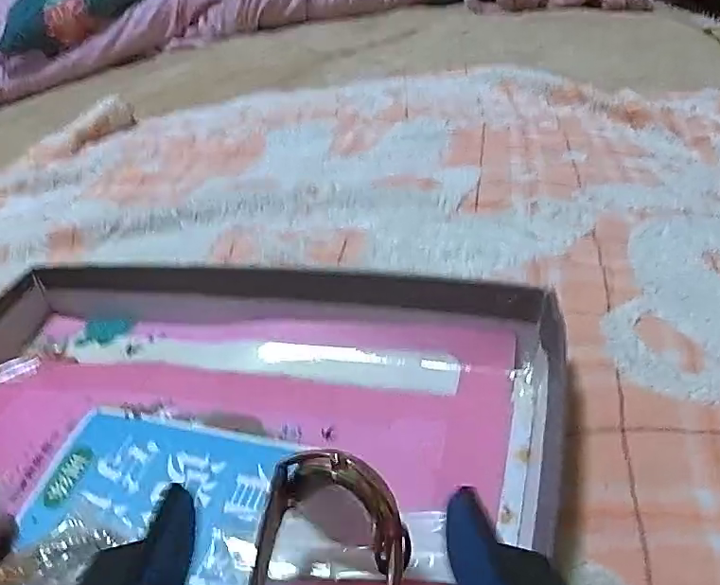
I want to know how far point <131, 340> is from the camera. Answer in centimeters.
Close to 30.4 centimeters.
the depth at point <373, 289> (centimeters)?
About 26.7 centimeters from the camera.
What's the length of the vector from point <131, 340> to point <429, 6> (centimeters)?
Approximately 128.2 centimeters.
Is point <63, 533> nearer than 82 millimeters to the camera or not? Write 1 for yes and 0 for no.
0
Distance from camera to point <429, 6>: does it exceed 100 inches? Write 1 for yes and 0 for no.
0
